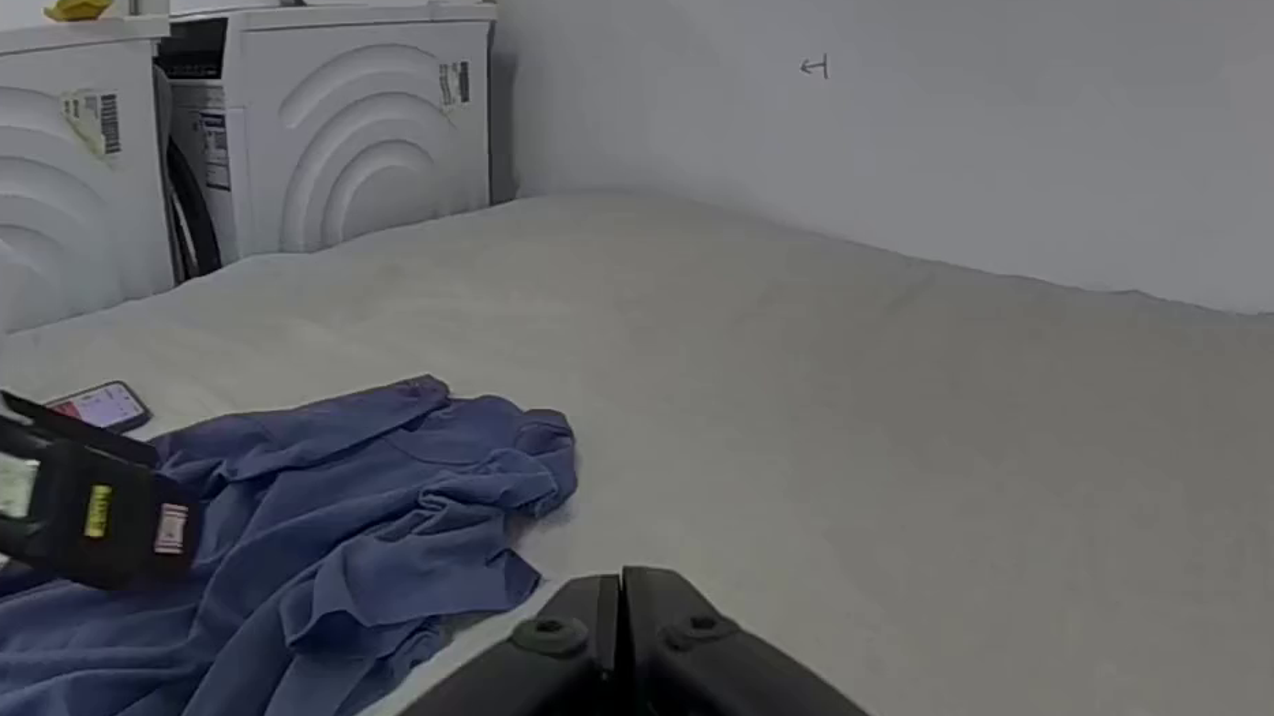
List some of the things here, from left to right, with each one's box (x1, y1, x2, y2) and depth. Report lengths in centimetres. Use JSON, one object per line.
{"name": "smartphone", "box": [46, 381, 150, 432], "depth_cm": 54.9}
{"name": "white washing machine", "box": [158, 4, 495, 262], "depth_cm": 105.8}

